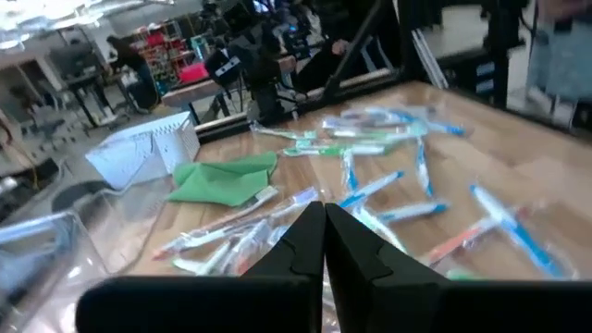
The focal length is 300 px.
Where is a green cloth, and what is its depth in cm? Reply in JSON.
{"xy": [218, 183], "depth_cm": 46.8}
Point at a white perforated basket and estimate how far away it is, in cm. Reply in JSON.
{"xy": [159, 142], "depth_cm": 57.9}
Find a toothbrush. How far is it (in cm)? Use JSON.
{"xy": [358, 195], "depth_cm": 37.5}
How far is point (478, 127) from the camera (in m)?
0.47
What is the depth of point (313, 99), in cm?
74.1
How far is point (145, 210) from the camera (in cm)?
49.5
